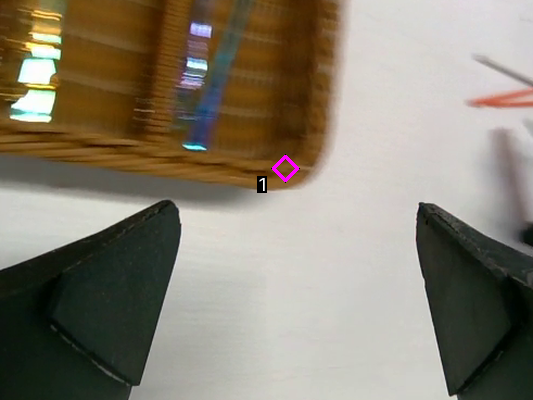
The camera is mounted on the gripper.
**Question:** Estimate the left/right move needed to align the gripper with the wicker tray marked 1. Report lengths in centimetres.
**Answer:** 1 cm to the left.

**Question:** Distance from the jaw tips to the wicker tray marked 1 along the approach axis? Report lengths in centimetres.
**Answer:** About 7 cm.

